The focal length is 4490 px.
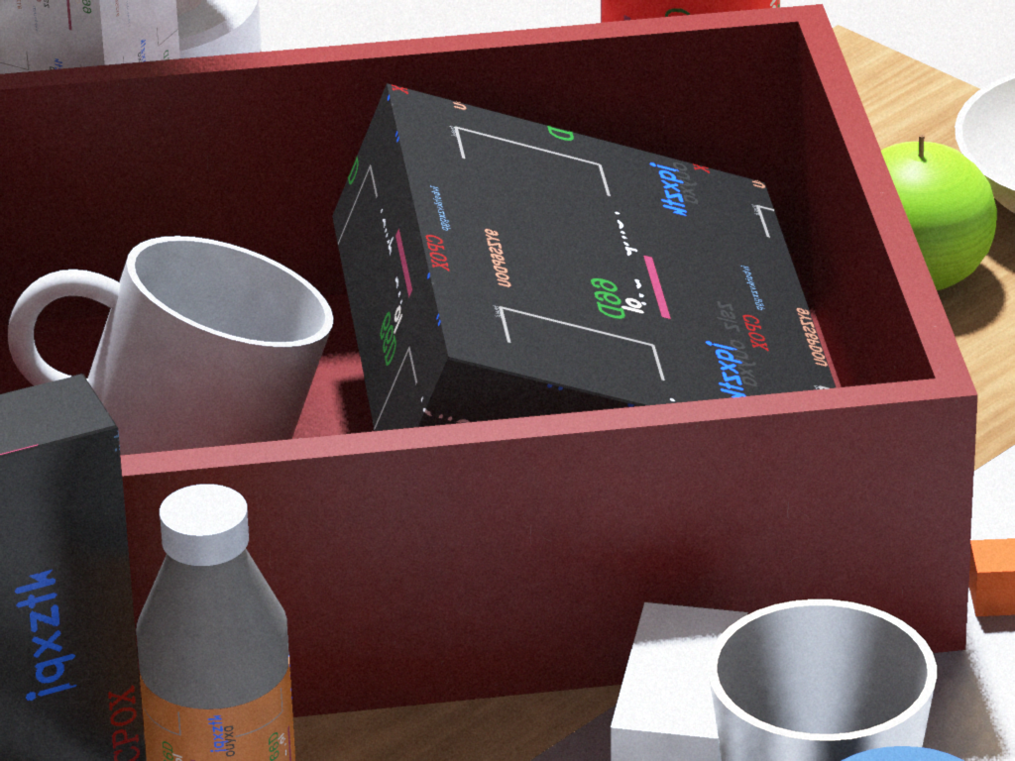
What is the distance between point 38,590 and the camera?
5.243 feet

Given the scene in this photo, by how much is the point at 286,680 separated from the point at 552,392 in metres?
0.183

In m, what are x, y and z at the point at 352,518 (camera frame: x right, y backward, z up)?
(-0.058, -1.666, -0.051)

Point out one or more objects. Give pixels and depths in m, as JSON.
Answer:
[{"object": "mug", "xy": [184, 361], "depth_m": 1.717}, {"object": "bottle", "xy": [213, 640], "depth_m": 1.550}]

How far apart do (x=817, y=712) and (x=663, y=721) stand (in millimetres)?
56

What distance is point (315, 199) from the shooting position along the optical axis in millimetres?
1925

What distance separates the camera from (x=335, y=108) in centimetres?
190.1

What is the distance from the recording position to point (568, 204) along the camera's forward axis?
182.2 cm

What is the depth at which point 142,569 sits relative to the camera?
1.666 metres

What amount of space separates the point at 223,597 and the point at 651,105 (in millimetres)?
449

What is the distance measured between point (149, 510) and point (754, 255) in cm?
32.0

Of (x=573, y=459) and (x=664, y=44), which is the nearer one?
(x=573, y=459)

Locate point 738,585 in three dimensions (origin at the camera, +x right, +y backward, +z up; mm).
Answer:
(88, -1708, -78)

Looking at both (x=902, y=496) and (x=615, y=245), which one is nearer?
(x=902, y=496)

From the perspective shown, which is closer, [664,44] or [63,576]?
[63,576]

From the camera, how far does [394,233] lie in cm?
179.2

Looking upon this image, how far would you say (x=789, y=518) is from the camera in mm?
1694

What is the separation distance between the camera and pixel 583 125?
75.67 inches
